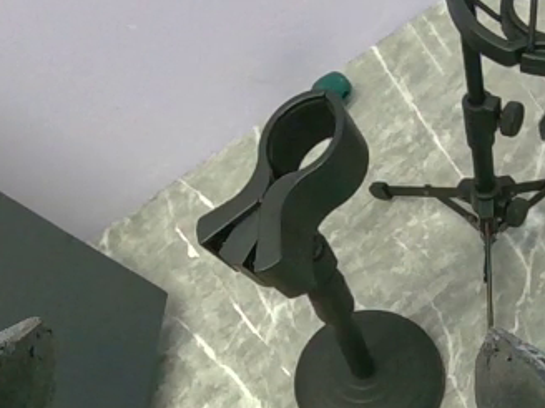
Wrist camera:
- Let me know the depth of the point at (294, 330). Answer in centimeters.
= 56.7
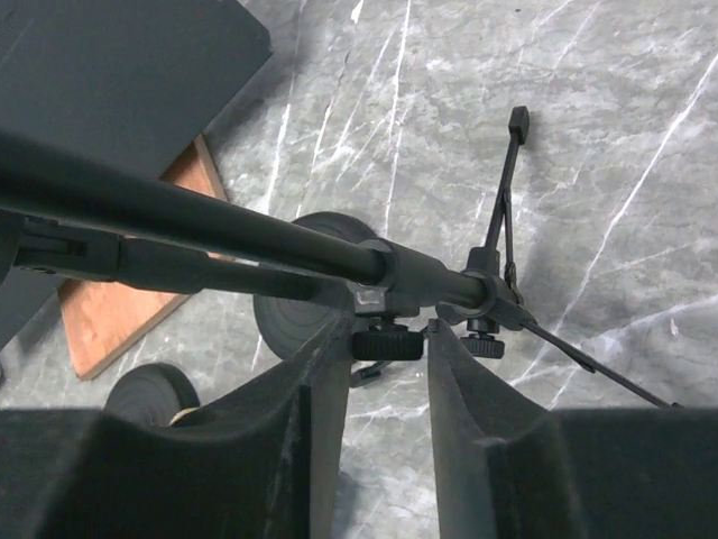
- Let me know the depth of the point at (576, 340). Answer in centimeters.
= 25.2
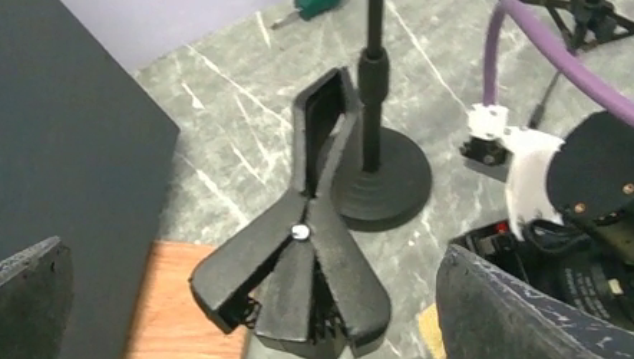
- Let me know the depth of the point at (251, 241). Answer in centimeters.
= 16.0
